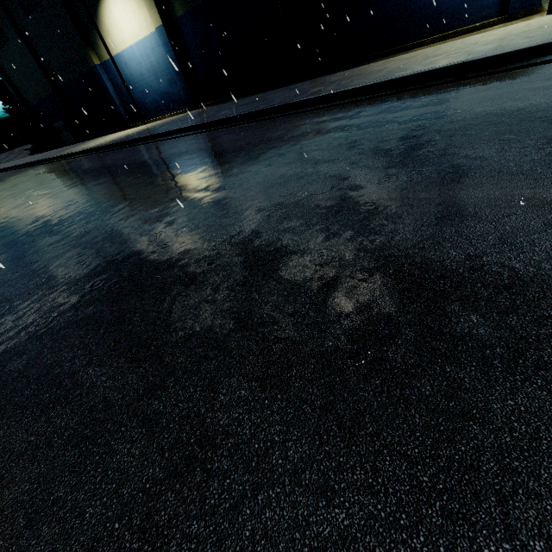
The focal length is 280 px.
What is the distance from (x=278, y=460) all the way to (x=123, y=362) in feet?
4.67

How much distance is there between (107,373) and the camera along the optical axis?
2.05m

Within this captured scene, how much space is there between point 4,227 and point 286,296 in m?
8.83

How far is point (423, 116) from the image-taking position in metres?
4.79

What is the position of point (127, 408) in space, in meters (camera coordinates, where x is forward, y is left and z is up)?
(1.76, 0.95, -0.85)

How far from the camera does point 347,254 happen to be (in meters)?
2.38

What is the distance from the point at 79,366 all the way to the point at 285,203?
8.95ft

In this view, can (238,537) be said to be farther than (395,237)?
No

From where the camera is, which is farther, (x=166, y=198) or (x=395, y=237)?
(x=166, y=198)

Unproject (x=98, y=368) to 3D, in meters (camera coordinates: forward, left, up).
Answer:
(2.12, 1.36, -0.71)

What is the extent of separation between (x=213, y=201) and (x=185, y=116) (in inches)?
626

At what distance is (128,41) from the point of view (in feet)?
70.7

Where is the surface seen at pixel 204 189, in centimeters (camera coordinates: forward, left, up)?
(498, 128, 156)

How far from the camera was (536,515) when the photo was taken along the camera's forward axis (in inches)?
37.7

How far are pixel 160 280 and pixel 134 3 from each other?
2663 cm

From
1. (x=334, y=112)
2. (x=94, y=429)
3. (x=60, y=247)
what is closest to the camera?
(x=94, y=429)

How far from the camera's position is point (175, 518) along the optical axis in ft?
4.05

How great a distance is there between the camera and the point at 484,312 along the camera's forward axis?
160 centimetres

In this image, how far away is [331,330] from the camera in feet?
5.90

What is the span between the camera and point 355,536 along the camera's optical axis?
1037mm

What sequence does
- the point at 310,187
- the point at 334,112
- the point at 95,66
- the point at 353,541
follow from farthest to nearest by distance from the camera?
the point at 95,66, the point at 334,112, the point at 310,187, the point at 353,541

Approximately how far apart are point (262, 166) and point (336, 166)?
1585 mm

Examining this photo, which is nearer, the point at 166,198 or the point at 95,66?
the point at 166,198
